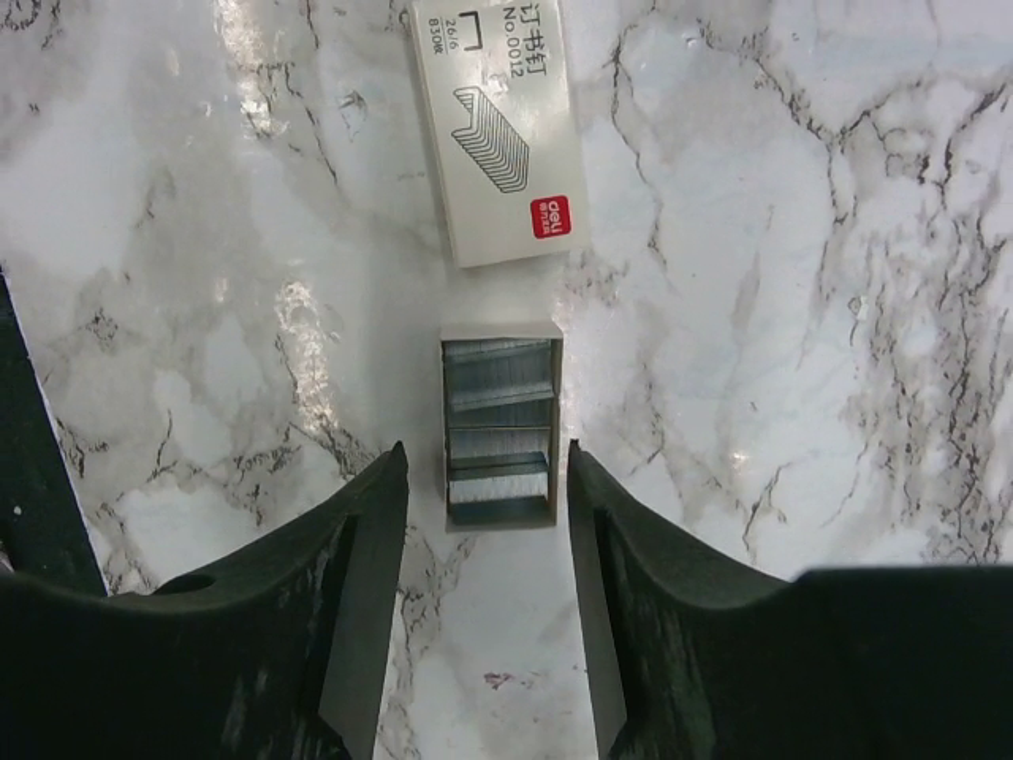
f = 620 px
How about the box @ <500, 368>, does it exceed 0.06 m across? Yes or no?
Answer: no
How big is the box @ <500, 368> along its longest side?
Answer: about 0.056 m
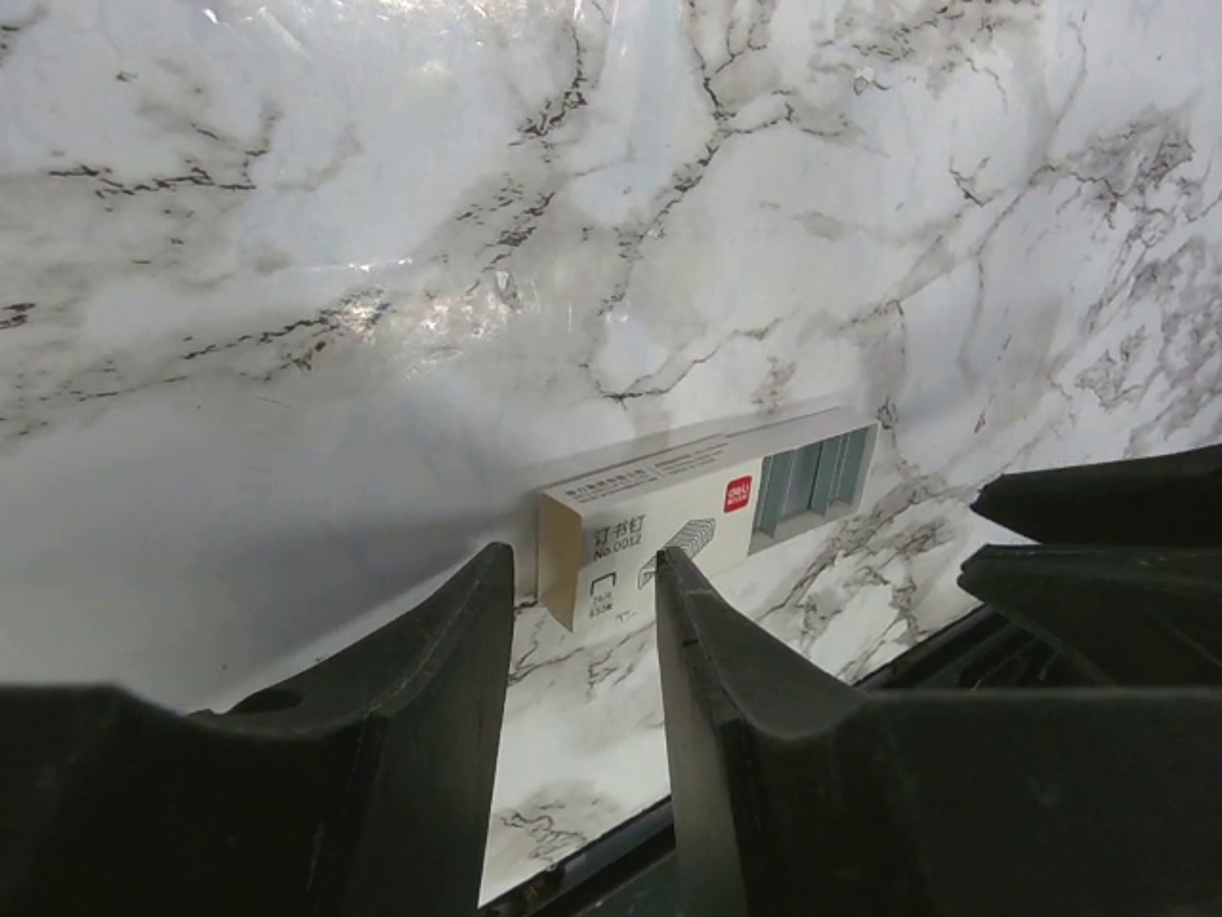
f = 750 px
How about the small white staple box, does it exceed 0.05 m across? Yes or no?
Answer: no
